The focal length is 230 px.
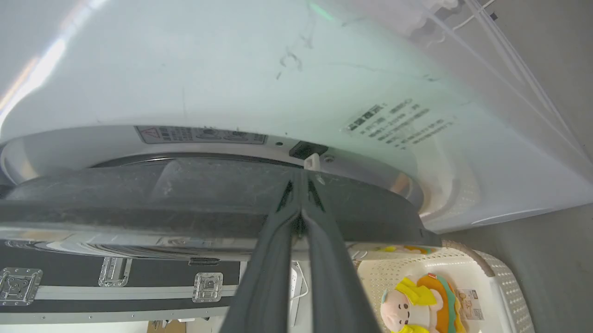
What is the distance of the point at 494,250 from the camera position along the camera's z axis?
416mm

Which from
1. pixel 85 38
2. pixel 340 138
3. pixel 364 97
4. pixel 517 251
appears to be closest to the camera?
pixel 85 38

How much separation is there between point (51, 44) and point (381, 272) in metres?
0.619

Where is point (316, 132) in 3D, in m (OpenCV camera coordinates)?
(0.010, -0.014, 0.104)

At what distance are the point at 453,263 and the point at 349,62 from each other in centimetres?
56.4

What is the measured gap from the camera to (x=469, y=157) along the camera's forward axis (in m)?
0.124

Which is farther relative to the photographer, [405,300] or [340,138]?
[405,300]

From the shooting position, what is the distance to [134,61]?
0.068m

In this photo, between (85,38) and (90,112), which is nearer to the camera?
(85,38)

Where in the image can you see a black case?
[115, 292]

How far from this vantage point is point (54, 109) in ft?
0.279

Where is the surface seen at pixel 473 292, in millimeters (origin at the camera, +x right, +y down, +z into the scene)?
(350, 254, 429)

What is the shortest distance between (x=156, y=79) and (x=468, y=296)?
606 millimetres

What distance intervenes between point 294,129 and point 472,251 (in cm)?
37.6

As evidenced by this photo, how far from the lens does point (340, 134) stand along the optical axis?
0.106m

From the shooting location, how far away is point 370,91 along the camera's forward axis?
8.1 centimetres

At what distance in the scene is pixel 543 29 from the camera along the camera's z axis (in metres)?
0.410

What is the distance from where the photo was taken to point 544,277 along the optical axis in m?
0.353
